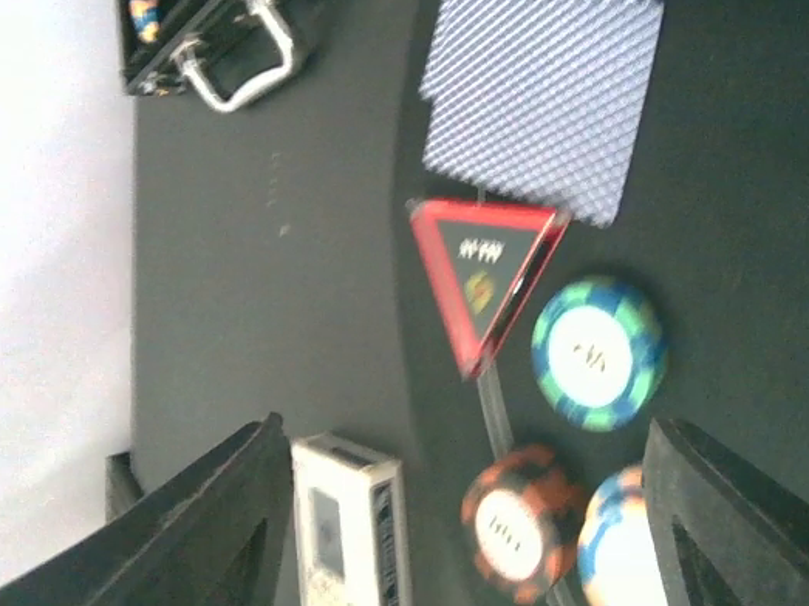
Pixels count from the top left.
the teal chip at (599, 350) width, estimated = 39 mm
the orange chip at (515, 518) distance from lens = 190 mm
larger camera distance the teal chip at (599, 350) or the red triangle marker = the red triangle marker
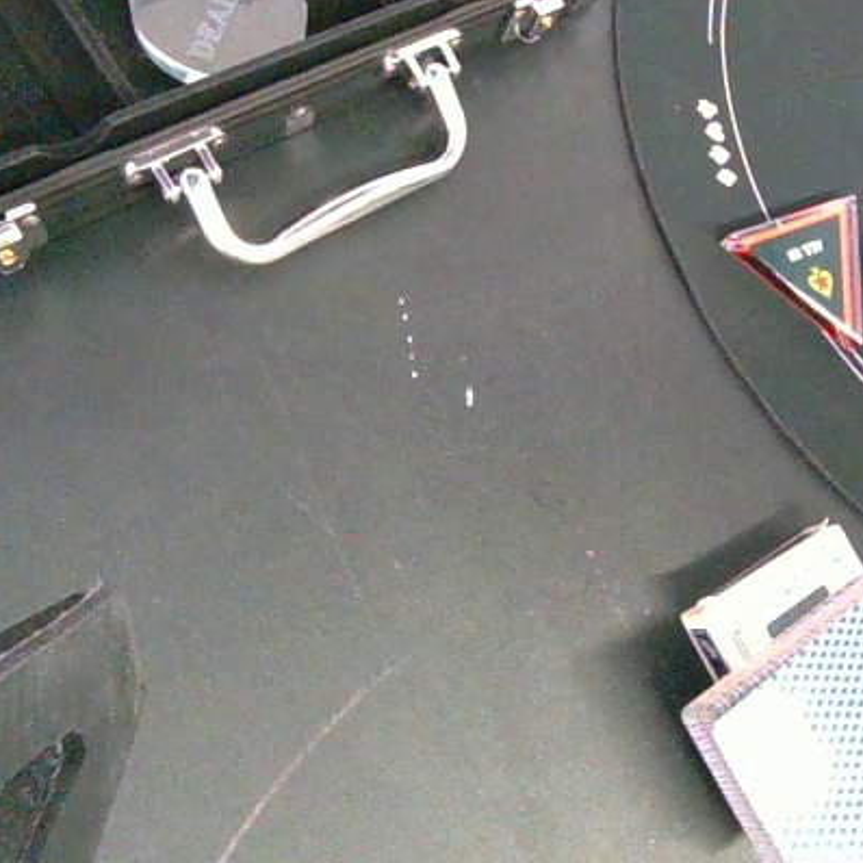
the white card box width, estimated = 22 mm
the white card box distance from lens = 286 mm
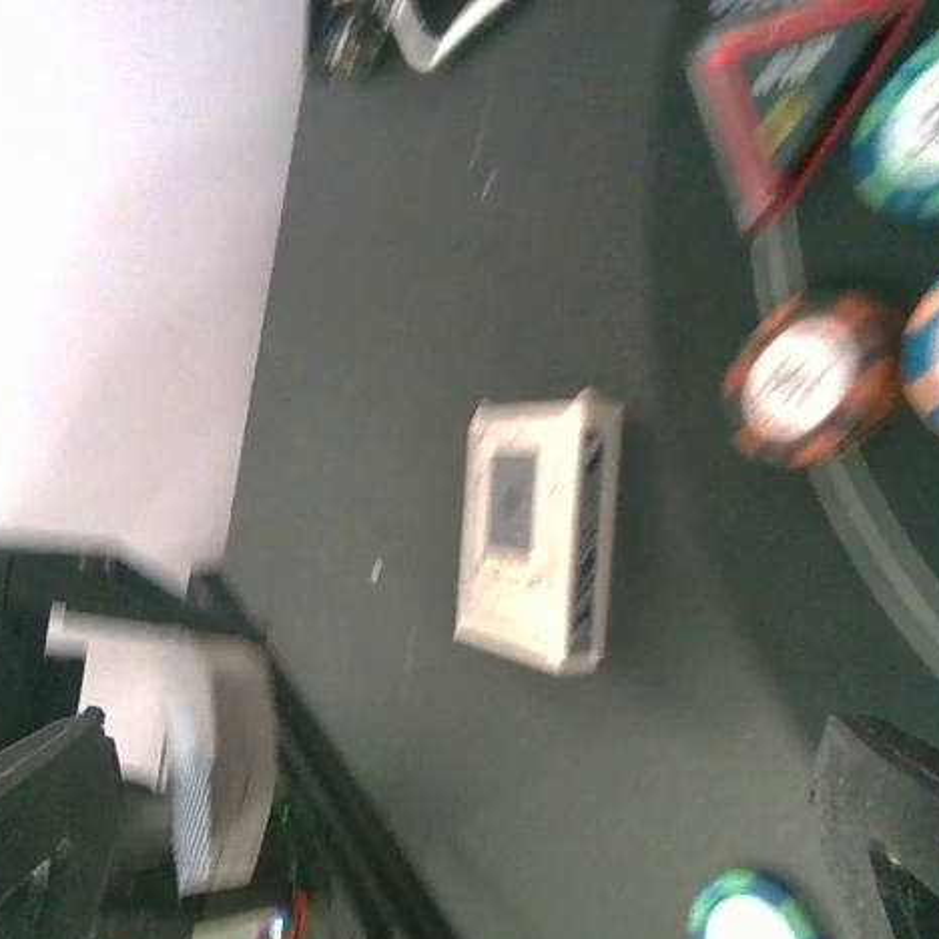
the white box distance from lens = 280 mm
